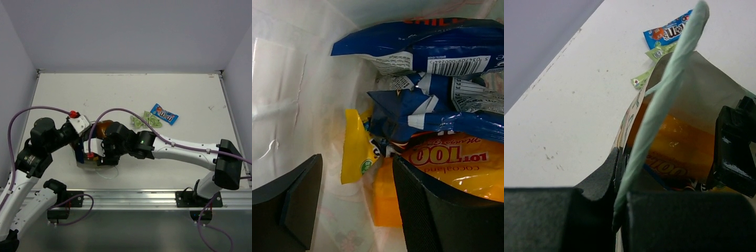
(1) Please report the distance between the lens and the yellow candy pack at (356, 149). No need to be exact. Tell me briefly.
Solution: 0.17m or so.
